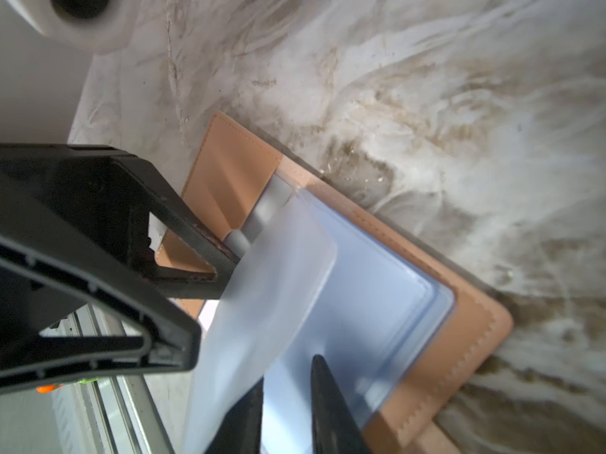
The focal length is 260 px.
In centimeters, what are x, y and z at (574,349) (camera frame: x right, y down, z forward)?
(7.3, 3.1, 7.3)

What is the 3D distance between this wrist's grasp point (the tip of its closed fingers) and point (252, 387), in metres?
0.021

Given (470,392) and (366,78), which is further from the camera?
(366,78)

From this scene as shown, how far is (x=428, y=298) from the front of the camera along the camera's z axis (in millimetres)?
87

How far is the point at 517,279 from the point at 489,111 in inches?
2.01

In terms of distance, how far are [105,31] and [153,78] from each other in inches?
5.80

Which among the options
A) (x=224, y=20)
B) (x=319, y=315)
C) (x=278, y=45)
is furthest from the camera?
(x=224, y=20)

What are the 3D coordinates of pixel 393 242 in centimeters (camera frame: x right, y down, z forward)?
(3.3, 0.5, 9.7)

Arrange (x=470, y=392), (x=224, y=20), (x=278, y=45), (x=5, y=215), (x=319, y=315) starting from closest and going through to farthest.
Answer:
(x=5, y=215) < (x=470, y=392) < (x=319, y=315) < (x=278, y=45) < (x=224, y=20)

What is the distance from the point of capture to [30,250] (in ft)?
0.192

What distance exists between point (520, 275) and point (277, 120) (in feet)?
0.379

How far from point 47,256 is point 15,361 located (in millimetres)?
42

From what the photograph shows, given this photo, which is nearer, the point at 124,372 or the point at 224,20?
the point at 124,372

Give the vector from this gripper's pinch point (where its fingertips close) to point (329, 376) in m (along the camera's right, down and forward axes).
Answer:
(0.015, -0.005, -0.012)

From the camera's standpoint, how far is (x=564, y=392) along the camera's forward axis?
0.073 metres

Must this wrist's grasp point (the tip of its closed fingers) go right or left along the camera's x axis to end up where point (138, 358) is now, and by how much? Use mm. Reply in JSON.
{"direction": "left", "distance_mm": 42}

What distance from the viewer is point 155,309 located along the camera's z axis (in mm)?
69

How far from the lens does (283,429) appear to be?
0.367 ft

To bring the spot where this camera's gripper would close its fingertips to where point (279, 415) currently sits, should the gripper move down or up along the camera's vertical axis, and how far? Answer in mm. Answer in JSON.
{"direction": "down", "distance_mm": 29}

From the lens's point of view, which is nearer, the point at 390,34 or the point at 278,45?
the point at 390,34

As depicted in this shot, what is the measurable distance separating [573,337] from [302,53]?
0.471 ft

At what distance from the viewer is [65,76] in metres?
0.092

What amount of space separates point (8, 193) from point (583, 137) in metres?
0.161

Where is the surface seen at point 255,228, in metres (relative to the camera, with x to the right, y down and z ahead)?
(-0.024, 0.001, 0.128)

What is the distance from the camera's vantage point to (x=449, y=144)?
0.092 meters

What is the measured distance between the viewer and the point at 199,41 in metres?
0.176

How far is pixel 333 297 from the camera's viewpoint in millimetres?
103
